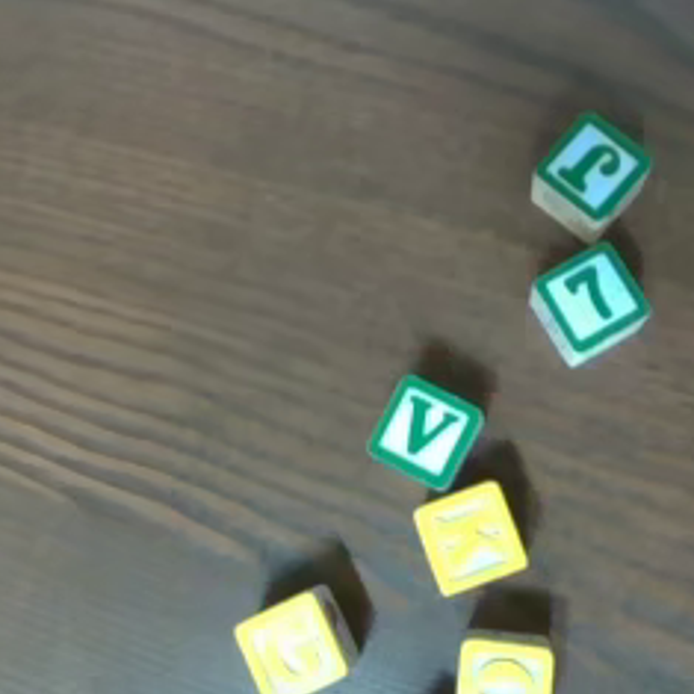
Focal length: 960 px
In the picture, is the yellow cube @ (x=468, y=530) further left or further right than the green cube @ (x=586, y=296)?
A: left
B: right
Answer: A
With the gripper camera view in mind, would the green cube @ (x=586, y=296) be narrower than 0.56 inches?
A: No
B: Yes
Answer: A
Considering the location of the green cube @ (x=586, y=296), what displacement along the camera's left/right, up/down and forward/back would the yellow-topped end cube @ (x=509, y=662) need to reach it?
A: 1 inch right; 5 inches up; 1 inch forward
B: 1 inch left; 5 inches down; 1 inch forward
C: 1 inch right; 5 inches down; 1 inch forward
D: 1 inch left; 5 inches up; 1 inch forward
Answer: A
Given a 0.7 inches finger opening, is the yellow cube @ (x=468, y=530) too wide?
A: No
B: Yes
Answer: B
